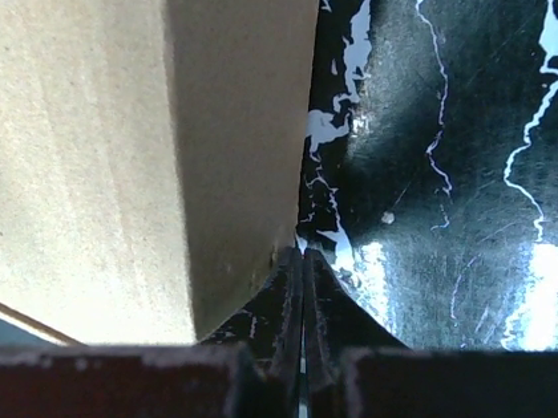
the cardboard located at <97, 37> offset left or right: 3 centimeters to the left.
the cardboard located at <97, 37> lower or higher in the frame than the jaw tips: Higher.
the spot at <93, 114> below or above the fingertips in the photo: Above.
